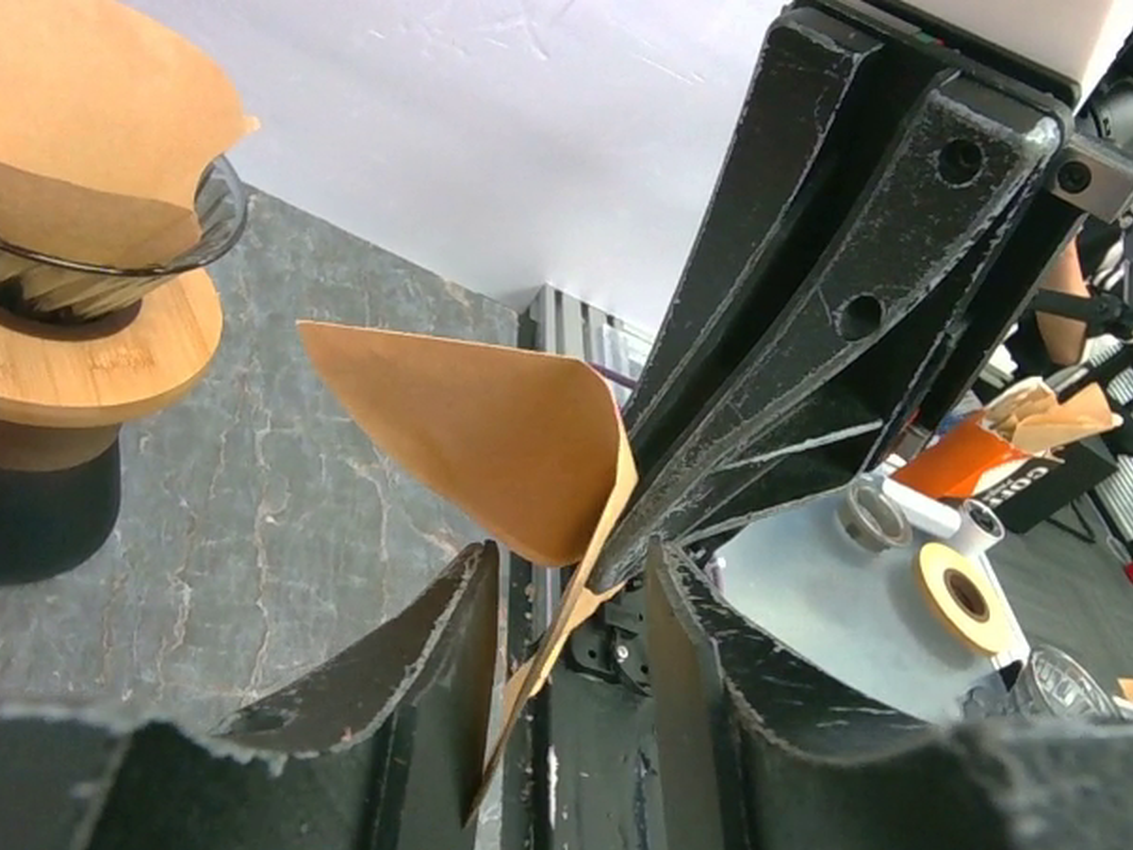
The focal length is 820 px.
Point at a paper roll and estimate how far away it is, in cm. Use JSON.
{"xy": [969, 607], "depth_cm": 80.5}
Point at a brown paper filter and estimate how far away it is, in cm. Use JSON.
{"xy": [70, 112], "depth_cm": 28.1}
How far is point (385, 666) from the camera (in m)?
0.086
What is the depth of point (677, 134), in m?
0.682
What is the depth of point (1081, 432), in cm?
81.3
